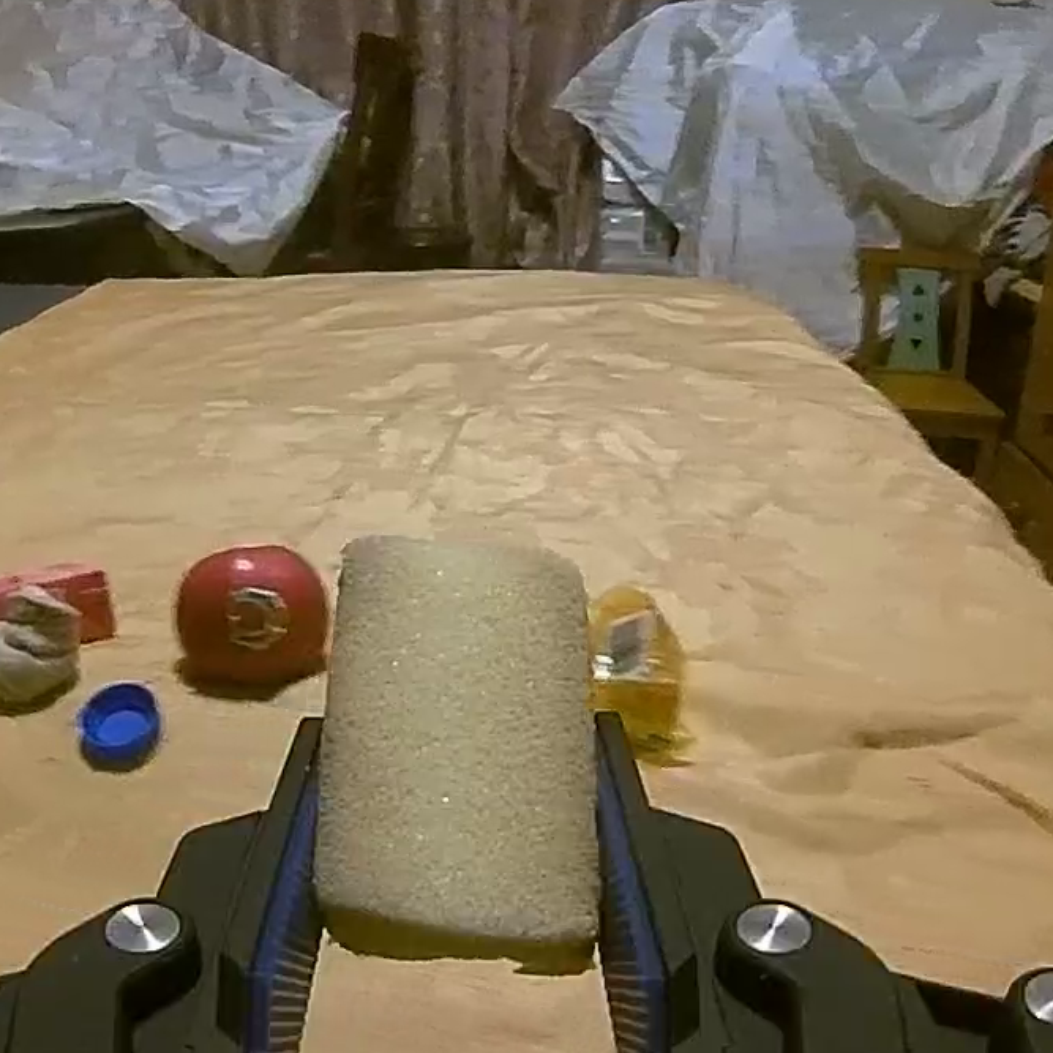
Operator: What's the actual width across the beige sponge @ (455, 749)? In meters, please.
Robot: About 0.029 m.
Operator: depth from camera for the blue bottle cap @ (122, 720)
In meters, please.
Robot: Roughly 0.432 m from the viewpoint.
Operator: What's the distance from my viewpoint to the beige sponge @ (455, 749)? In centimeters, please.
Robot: 9.9 cm, roughly.
